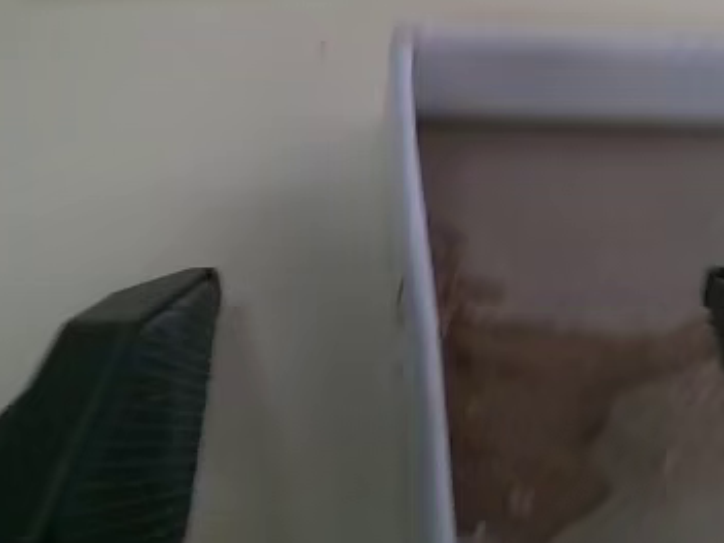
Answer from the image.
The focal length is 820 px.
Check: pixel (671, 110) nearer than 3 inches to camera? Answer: no
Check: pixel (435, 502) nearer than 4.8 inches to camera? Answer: yes
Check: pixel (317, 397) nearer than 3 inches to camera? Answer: no
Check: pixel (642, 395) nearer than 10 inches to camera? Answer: yes
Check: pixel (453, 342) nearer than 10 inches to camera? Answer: yes
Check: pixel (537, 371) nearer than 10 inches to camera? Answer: yes
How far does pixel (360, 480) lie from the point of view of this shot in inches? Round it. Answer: 4 inches
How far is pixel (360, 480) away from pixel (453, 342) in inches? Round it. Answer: 1 inch
